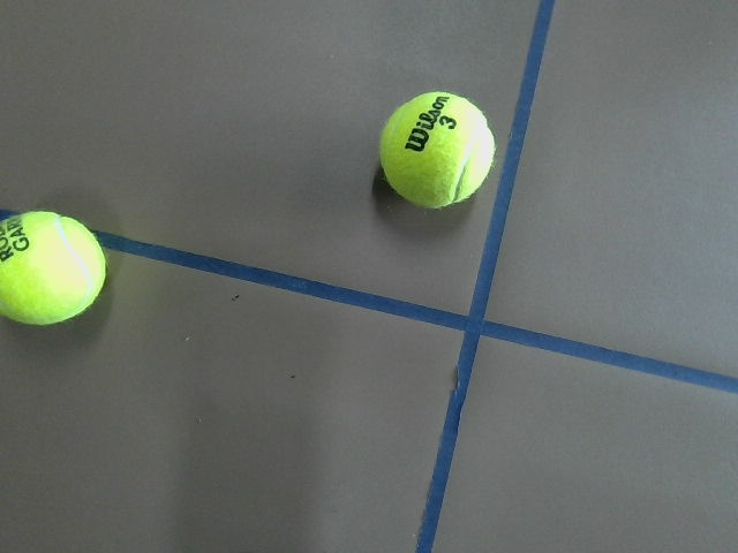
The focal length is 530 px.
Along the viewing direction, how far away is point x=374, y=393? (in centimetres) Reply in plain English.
About 35 centimetres.
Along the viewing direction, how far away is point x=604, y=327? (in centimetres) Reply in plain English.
About 36 centimetres.
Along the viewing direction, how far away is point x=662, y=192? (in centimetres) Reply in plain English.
About 36 centimetres.
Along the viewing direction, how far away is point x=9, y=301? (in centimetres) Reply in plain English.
About 30 centimetres.
